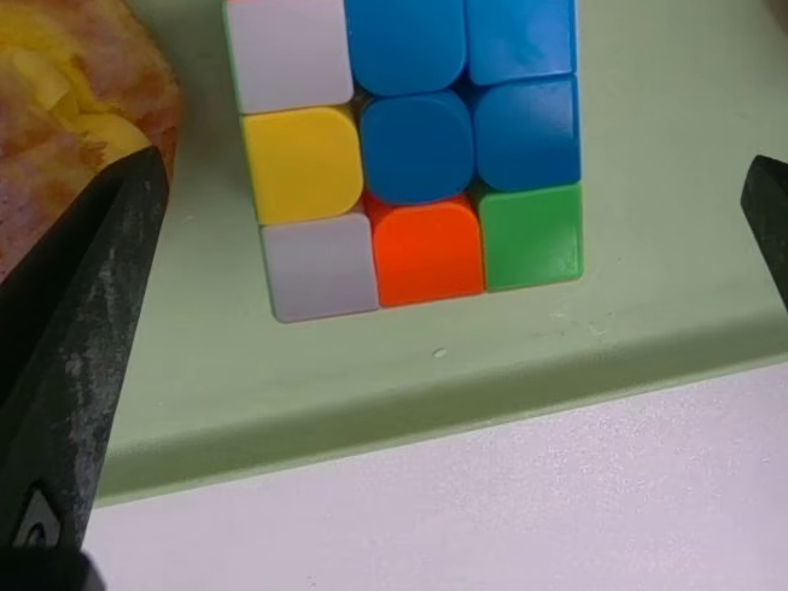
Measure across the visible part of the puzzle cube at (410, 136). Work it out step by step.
True size: about 5.5 cm
Opposite edges: (247, 158), (580, 114)
Size in the image = sqrt((580 - 247)^2 + (158 - 114)^2) = 336 px
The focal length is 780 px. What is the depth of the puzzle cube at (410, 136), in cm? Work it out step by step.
Distance from the camera = focal length * true size / size in the image = 780 * 5.5 / 336 = 12.8 cm
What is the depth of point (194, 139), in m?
0.18
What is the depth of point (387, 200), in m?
0.13
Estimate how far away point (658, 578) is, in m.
0.23
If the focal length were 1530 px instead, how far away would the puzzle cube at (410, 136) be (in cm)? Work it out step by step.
Distance from the camera = focal length * true size / size in the image = 1530 * 5.5 / 336 = 25.0 cm
